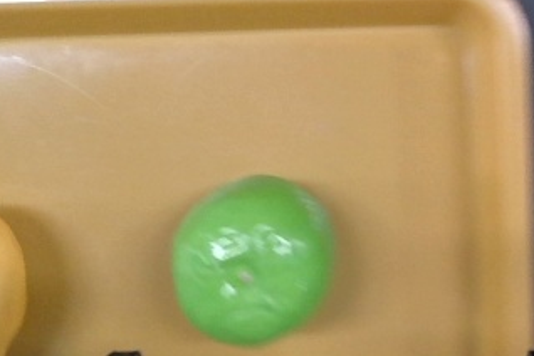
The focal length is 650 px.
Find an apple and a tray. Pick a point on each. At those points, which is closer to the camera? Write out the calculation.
Apple: at (256, 259), depth ≈ 27.9 cm
Tray: at (326, 76), depth ≈ 33.9 cm
Compare the depths: 27.9 < 33.9
Answer: apple
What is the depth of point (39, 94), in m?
0.326
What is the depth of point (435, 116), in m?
0.344
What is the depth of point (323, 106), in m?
0.339
